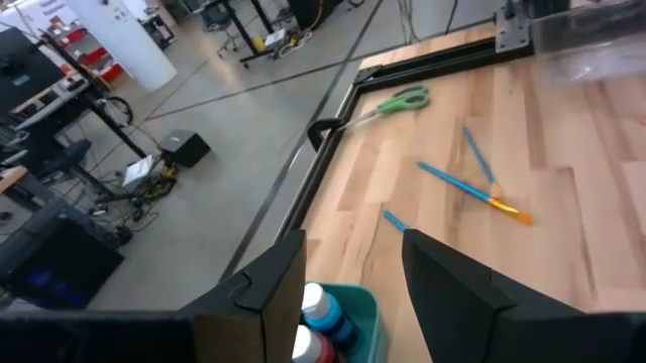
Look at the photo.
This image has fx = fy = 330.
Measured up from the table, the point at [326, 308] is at 0.084 metres.
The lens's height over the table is 0.345 metres.
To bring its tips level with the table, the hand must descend 0.261 metres.
